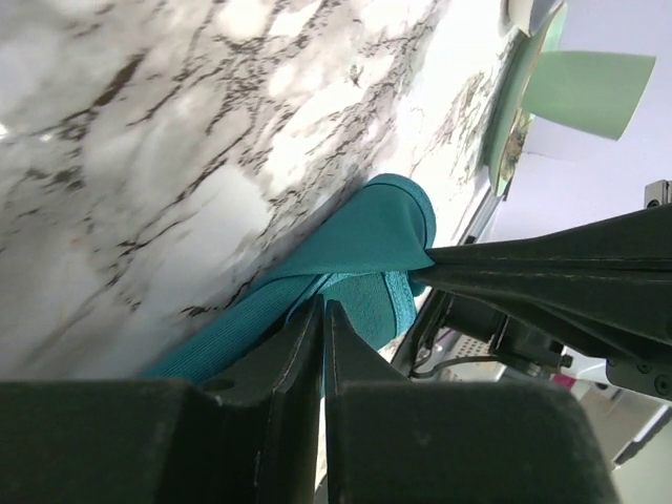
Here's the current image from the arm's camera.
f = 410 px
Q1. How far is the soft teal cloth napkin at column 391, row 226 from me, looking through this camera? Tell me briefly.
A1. It's roughly 5.9 inches from the lens.

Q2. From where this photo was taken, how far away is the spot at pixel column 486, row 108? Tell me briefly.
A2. That's 14.0 inches.

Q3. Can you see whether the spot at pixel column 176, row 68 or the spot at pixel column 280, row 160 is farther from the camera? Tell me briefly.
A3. The spot at pixel column 280, row 160 lies farther out.

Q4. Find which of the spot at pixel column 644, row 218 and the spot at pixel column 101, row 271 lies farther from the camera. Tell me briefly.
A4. The spot at pixel column 644, row 218 is further away.

